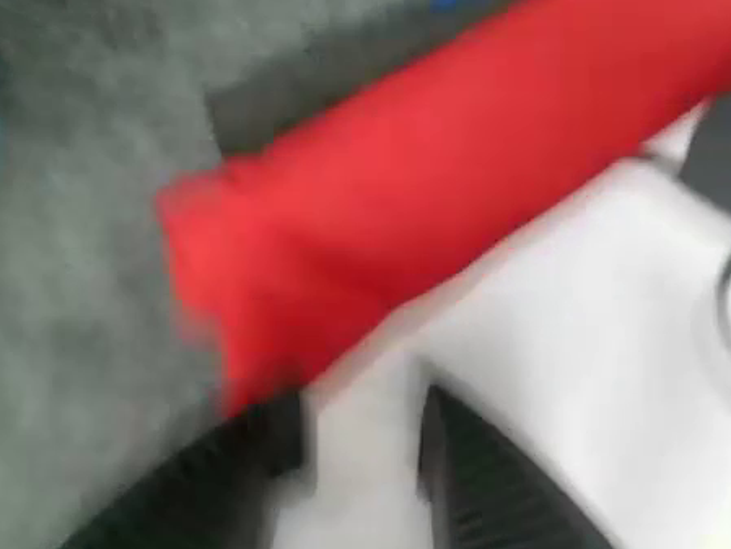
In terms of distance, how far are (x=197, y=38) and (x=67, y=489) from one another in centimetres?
11.5

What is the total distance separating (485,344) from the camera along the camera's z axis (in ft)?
0.492

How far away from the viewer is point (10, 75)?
0.166m

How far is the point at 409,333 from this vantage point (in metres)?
0.150

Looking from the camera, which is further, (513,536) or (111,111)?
(111,111)

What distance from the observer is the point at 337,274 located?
0.504 feet

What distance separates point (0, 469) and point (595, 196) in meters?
0.153

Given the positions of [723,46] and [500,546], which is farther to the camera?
[723,46]

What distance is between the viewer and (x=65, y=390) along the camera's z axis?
0.588 feet

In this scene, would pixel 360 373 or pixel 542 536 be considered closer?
pixel 542 536

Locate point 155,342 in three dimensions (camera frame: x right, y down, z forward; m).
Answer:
(-0.052, 0.017, 0.180)

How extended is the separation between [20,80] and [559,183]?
0.401 feet

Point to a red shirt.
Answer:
[482,160]

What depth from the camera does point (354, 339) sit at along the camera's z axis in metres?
0.149

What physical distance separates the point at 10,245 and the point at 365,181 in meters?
0.087

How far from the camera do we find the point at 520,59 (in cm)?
15.2

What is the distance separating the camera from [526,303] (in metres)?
0.151

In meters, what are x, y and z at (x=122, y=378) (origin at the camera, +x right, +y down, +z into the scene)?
(-0.060, 0.026, 0.181)
